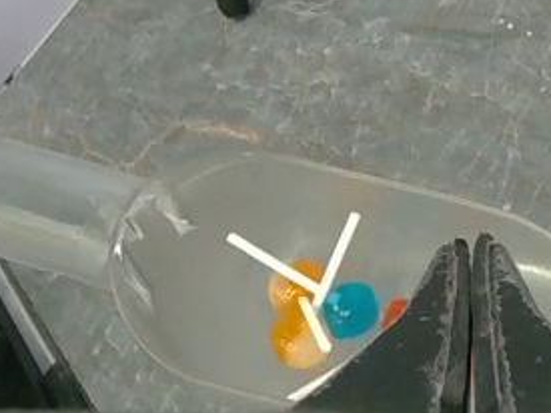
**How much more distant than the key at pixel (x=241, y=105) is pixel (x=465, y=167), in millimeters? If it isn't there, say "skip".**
skip

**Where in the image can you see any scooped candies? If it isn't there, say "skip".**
(x=329, y=305)

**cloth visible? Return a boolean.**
False

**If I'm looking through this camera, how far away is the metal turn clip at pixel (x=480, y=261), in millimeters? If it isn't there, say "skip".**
skip

